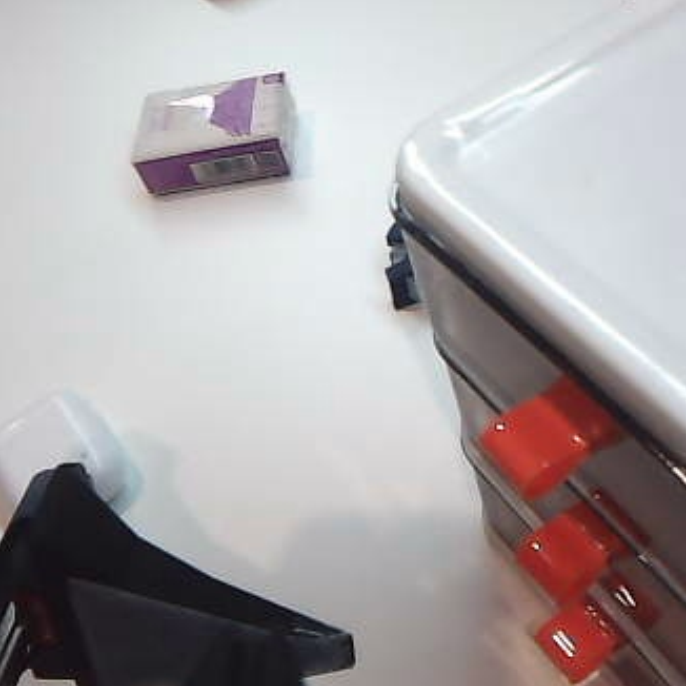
Question: From where this photo was taken, how far away is the purple-and-white box?
[A] 6.6 centimeters [B] 24.2 centimeters [C] 12.6 centimeters [D] 46.3 centimeters
Answer: D

